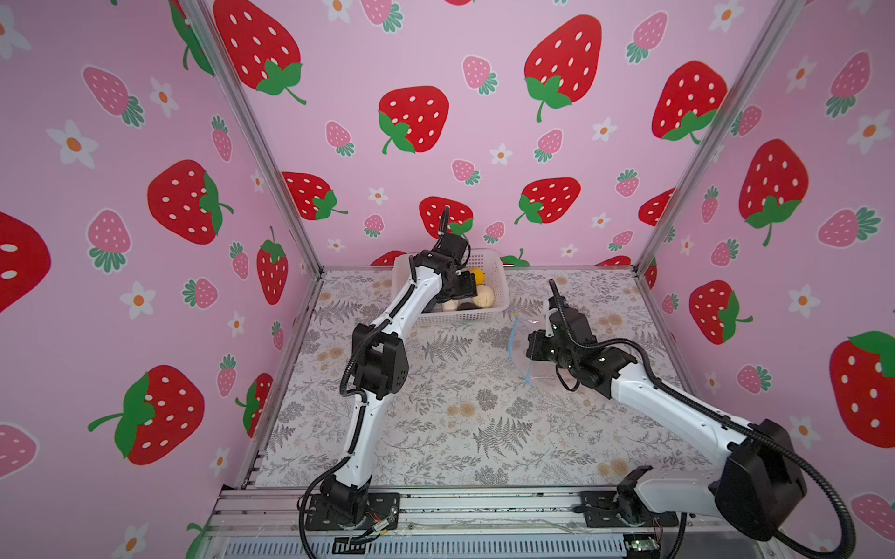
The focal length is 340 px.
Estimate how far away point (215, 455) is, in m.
0.772
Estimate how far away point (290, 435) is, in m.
0.867
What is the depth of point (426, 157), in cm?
95.8
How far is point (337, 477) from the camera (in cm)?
65.6
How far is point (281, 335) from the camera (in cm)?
105.0
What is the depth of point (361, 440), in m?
0.641
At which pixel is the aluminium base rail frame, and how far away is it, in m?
(247, 522), 0.744 m
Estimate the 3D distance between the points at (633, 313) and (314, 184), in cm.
108.4
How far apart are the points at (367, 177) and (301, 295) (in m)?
0.491
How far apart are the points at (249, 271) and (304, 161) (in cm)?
35.0
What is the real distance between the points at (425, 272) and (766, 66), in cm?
89.2
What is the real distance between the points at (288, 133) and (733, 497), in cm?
115.9
